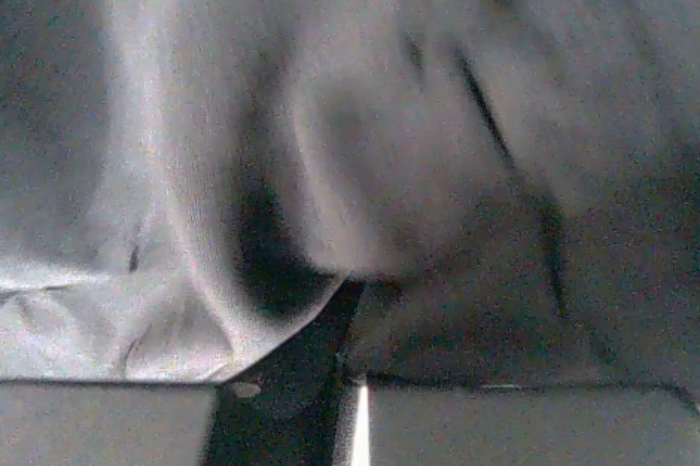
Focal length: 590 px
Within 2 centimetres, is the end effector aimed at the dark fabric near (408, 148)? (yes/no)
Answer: no
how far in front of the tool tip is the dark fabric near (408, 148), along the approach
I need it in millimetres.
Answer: about 7 millimetres
